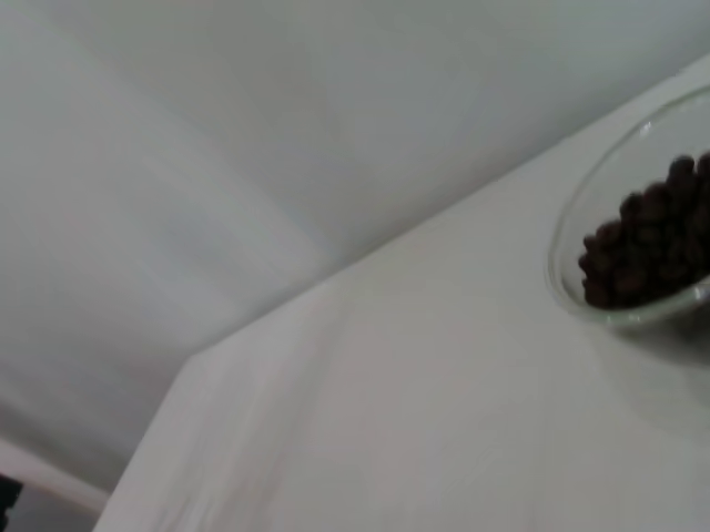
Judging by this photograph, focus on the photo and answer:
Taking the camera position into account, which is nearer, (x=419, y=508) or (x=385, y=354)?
(x=419, y=508)

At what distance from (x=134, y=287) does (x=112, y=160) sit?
0.635 ft

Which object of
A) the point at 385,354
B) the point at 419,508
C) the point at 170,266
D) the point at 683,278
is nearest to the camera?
the point at 683,278

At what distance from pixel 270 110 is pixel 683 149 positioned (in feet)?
1.04

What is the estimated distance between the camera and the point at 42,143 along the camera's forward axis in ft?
1.92

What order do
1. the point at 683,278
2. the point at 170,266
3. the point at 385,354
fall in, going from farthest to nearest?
1. the point at 170,266
2. the point at 385,354
3. the point at 683,278

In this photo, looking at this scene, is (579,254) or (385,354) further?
(385,354)

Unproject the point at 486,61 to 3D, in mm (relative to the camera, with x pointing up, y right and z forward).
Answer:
(122, 73, 400)

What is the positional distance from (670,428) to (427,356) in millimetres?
170

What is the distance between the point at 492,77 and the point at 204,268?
14.33 inches

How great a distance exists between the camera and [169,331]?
786 mm

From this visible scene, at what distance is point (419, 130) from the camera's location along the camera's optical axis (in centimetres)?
45.3

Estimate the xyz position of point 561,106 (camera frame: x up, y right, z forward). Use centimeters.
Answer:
(9.7, 12.0, 40.8)

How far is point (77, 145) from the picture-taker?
575 mm

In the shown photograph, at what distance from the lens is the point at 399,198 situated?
50.9 centimetres

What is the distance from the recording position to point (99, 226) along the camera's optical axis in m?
0.66

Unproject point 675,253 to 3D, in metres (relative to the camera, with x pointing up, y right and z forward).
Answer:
(0.004, 0.089, 0.192)

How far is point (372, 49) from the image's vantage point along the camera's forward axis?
416 millimetres

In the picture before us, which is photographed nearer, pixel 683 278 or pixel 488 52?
pixel 683 278

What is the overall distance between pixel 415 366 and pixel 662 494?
7.28 inches

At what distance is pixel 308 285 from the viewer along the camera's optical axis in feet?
2.07

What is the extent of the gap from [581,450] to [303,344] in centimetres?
33.2

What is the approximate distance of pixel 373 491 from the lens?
1.163 feet
